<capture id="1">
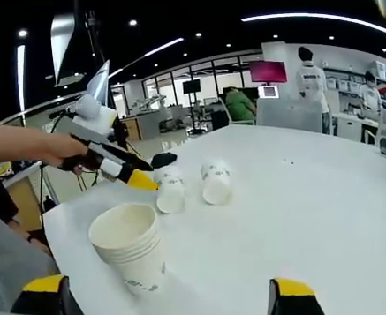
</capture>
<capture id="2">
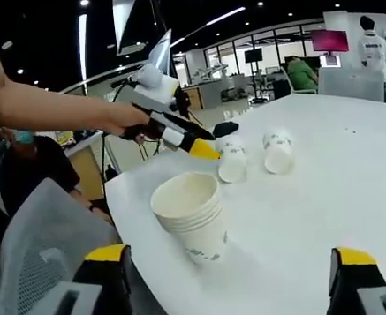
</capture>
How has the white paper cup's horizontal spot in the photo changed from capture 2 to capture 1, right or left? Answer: left
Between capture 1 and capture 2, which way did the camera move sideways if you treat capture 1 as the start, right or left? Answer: left
